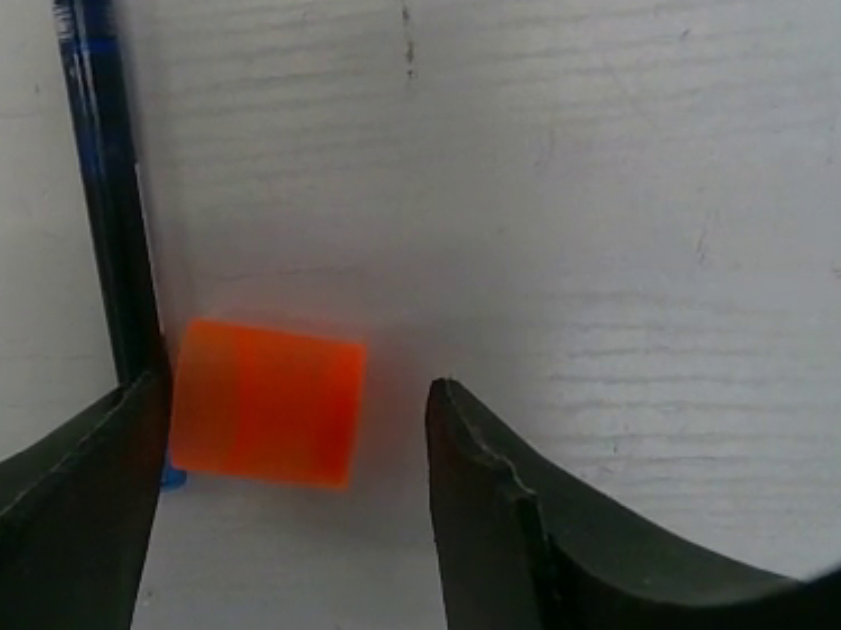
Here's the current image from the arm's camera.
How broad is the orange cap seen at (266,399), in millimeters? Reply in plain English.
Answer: The orange cap seen at (266,399) is approximately 32 mm in width.
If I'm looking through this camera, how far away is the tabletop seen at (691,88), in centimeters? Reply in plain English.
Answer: In this image, the depth of the tabletop seen at (691,88) is roughly 14.1 cm.
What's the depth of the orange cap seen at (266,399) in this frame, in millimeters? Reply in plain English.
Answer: Seen from the camera, the orange cap seen at (266,399) lies at a depth of 149 mm.
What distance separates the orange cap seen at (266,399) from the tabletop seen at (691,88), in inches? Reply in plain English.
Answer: The vector from the orange cap seen at (266,399) to the tabletop seen at (691,88) has a length of 3.4 in.
